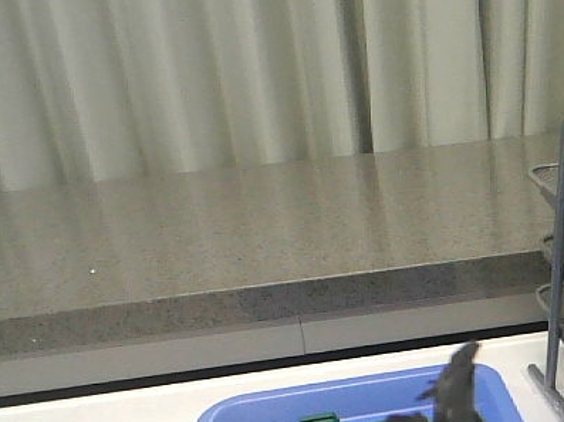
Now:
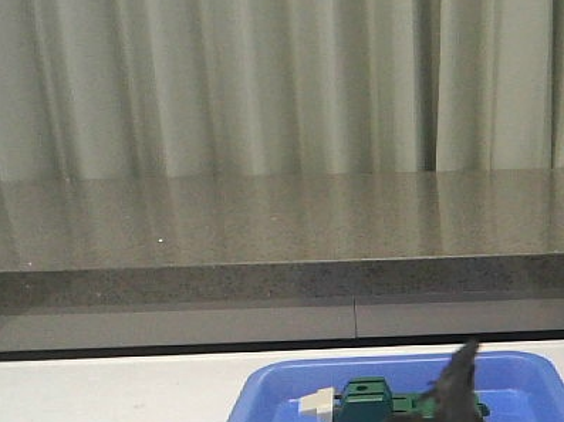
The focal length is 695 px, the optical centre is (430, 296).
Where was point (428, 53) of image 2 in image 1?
[354, 32]
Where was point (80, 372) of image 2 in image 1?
out of view
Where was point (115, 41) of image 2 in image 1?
[22, 44]
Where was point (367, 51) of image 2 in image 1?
[290, 35]
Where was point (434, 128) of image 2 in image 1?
[367, 109]
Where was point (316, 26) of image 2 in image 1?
[233, 13]
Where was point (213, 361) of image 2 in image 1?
[162, 395]
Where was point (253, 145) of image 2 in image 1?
[182, 142]
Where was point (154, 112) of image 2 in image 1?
[72, 116]
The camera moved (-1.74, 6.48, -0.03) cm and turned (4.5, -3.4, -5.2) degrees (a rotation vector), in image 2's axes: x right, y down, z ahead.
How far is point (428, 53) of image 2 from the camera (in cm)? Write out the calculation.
In image 1: (354, 32)
Lens distortion: small
With the camera's turn undone = (354, 32) rotated by (-4.5, 3.4, 5.2) degrees = (418, 90)
Parallax in y = 90 - 53 = 37 px
Pixels from centre = 90 - 296 = -206 px
Depth = (focal length × move down - pixels from centre × move ahead) / parallax = (695 × 6.48 - (-206) × (-0.03)) / 37 = (4503.6 - 6.18) / 37 = 4497.42 / 37 = 121.6 cm
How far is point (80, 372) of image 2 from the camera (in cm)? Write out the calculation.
In image 1: out of view, so can't triangulate
Estimated depth ≈ 68.0 cm
